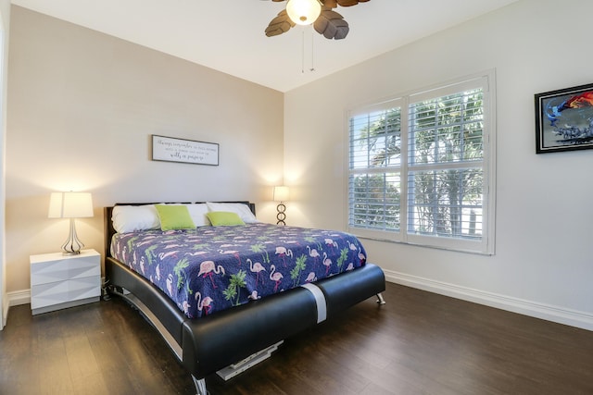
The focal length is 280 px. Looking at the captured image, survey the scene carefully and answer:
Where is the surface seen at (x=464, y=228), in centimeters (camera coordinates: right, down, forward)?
(173, 32, 287)

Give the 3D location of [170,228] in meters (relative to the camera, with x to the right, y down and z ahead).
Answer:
(-1.36, 0.34, 3.00)

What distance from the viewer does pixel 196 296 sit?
1.56 metres

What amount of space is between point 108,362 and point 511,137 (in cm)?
367

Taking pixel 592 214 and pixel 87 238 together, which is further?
pixel 87 238

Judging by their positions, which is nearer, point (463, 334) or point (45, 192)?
point (463, 334)

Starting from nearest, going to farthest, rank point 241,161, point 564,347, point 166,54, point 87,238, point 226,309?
1. point 226,309
2. point 564,347
3. point 87,238
4. point 166,54
5. point 241,161

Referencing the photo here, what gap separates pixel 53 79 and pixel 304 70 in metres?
2.93

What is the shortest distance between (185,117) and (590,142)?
4181 millimetres

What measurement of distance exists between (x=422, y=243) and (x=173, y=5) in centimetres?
355

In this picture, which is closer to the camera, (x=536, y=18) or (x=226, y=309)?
(x=226, y=309)

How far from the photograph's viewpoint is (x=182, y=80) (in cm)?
372

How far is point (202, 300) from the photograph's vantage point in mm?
1572

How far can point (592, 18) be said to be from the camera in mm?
2215

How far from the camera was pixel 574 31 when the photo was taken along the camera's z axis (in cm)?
229

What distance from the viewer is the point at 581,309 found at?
2258 millimetres

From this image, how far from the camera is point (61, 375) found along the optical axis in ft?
5.37

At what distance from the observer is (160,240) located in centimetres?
237

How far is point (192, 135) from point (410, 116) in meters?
2.84

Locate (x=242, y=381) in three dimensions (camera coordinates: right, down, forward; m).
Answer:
(-0.31, 1.07, 1.61)

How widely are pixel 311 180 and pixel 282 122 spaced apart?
128 cm

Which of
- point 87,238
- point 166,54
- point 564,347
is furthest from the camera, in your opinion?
point 166,54

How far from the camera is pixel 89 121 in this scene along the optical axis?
303cm
